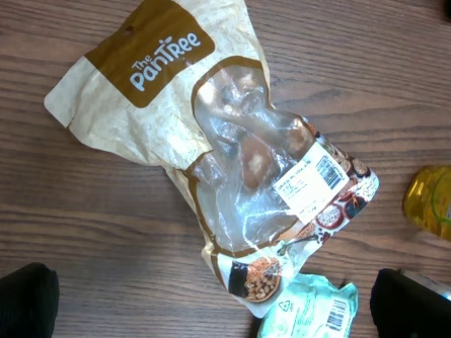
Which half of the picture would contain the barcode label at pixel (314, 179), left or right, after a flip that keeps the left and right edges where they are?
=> right
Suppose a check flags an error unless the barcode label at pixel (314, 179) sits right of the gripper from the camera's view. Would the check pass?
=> yes
